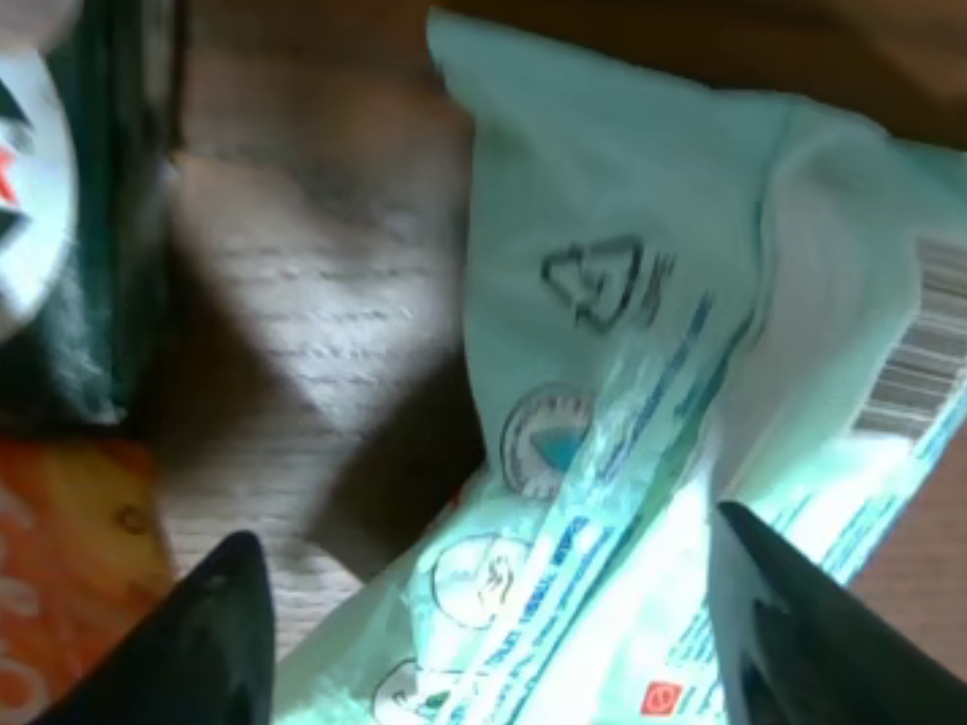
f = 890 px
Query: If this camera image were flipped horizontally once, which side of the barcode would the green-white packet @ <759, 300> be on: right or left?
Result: Right.
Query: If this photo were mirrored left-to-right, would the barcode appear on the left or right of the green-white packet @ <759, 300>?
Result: Left.
